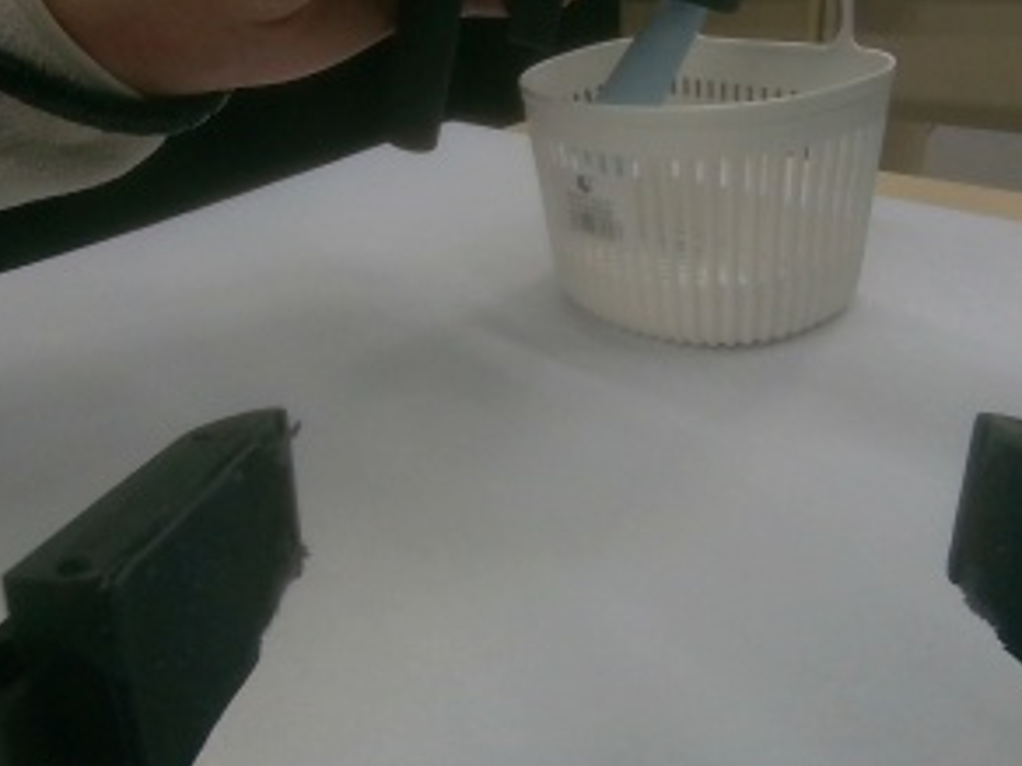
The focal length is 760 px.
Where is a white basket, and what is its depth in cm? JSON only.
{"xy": [712, 197], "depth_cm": 28.6}
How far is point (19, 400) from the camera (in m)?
0.344
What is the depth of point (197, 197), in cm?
60.8
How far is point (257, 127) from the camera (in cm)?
62.8
